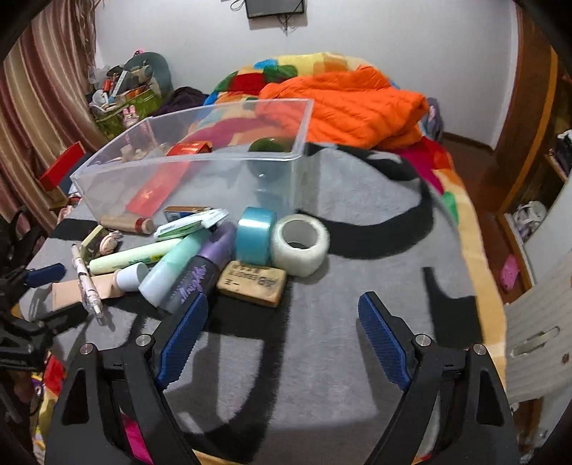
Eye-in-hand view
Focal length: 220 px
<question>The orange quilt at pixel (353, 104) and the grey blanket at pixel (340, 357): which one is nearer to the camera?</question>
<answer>Pretty sure it's the grey blanket.</answer>
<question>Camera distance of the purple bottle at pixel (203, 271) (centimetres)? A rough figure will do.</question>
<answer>Close to 13 centimetres.</answer>
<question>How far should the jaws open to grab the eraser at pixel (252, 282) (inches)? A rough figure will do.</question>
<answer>Close to 1 inch.</answer>
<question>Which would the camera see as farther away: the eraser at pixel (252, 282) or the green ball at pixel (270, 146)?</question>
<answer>The green ball, I'd say.</answer>
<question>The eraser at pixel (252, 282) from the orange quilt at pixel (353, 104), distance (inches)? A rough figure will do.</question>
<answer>It comes to 19 inches.</answer>
